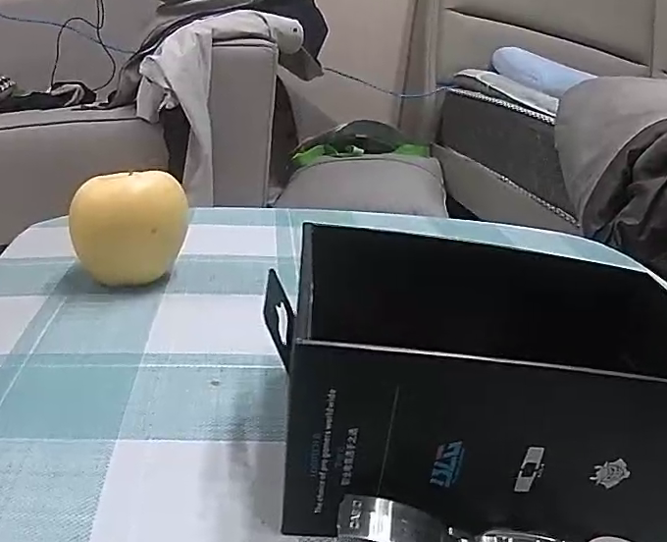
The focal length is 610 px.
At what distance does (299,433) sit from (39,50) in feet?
6.055

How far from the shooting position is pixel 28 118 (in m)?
1.293

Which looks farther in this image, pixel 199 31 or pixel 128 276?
pixel 199 31

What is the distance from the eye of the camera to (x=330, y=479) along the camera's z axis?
0.175m

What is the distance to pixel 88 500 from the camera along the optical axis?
0.626 ft

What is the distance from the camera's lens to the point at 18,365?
0.271 metres

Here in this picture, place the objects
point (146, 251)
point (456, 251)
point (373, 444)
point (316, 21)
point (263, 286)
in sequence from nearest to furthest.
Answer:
1. point (373, 444)
2. point (456, 251)
3. point (146, 251)
4. point (263, 286)
5. point (316, 21)

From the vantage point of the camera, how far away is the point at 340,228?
26.5 cm

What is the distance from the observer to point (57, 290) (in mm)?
358

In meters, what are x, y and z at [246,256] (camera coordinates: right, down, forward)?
(-0.062, -0.011, 0.434)

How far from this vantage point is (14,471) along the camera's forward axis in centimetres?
19.9

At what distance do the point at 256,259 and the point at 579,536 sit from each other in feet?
0.968

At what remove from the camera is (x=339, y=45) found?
6.445ft

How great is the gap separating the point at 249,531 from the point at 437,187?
5.016 ft

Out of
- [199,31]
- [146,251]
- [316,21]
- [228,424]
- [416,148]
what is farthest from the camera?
[416,148]

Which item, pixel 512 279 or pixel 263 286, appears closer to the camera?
pixel 512 279

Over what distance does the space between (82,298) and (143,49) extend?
1.153m

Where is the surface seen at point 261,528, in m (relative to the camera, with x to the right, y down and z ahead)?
(-0.025, 0.085, 0.188)

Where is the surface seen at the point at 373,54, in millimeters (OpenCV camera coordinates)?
(130, -753, 1986)

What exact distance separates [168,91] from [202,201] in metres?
0.263

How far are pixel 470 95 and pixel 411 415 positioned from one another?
1.656 meters

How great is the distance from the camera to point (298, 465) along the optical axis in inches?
6.83

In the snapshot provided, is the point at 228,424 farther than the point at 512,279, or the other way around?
the point at 512,279
